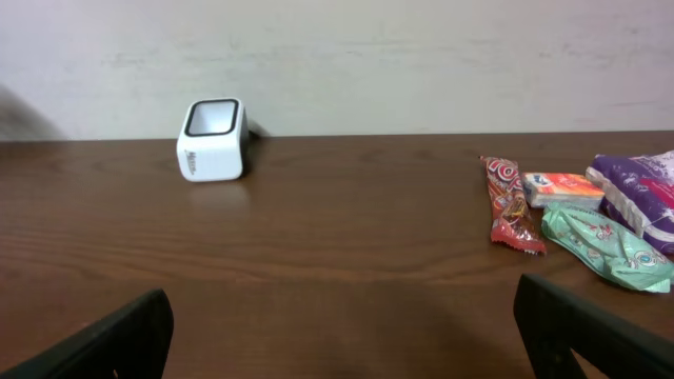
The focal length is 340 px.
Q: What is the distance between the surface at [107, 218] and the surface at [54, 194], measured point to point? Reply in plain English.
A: It comes to 0.134m.
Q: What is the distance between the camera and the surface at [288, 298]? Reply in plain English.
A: Estimated at 0.306m.
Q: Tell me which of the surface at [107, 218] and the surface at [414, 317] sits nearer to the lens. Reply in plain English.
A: The surface at [414, 317], by the look of it.
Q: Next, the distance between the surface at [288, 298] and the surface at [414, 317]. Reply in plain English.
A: Roughly 0.111m.
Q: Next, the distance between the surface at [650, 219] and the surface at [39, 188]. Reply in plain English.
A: It comes to 0.757m.
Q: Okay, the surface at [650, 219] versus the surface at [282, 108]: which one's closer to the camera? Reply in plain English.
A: Closer: the surface at [650, 219]
